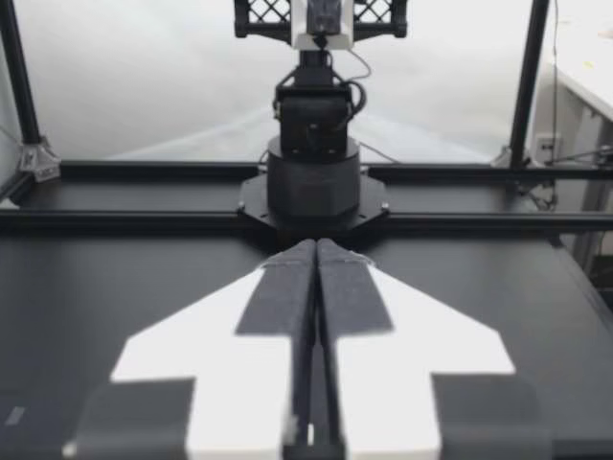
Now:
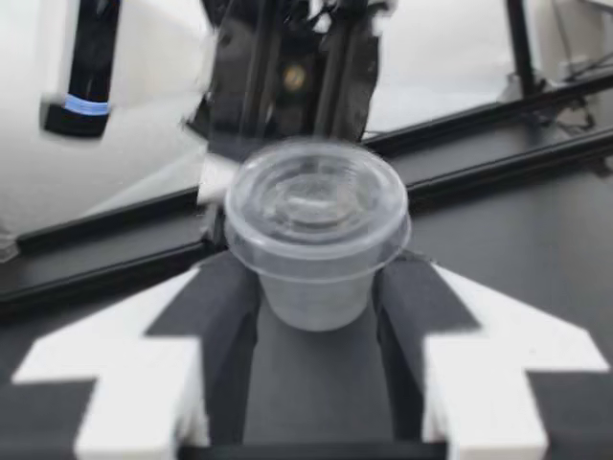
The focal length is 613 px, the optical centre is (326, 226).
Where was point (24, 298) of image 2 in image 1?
[68, 217]
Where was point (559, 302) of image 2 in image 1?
[505, 330]
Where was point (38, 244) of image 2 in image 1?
[73, 172]
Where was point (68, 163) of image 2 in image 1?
[112, 107]
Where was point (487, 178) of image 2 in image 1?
[469, 225]
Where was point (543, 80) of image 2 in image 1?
[529, 159]
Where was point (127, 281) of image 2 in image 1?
[161, 226]
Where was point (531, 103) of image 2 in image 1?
[514, 173]
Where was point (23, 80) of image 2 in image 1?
[98, 27]
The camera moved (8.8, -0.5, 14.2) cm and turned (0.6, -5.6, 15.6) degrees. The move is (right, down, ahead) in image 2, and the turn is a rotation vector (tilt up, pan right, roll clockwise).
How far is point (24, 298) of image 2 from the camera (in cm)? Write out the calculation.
Match in image 1: (68, 217)
Lens distortion: small
With the camera's turn undone = (68, 217) rotated by (-0.6, 5.6, -15.6) degrees = (143, 283)
Shift in x = 143 - 24 = 119 px
Pixels from centre = 143 - 326 = -183 px
Depth = (focal length * move right - pixels from centre * move ahead) / shift = (613 * 8.8 - (-183) * 14.2) / 119 = (5394.4 - (-2598.6)) / 119 = 7993 / 119 = 67.2 cm
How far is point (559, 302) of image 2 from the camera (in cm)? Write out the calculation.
Match in image 1: (505, 330)
Lens distortion: small
With the camera's turn undone = (505, 330) rotated by (-0.6, 5.6, -15.6) degrees = (595, 278)
Shift in x = 595 - 559 = 36 px
Pixels from centre = 595 - 326 = 269 px
Depth = (focal length * move right - pixels from centre * move ahead) / shift = (613 * 8.8 - 269 * 14.2) / 36 = (5394.4 - 3819.8) / 36 = 1574.6 / 36 = 43.7 cm
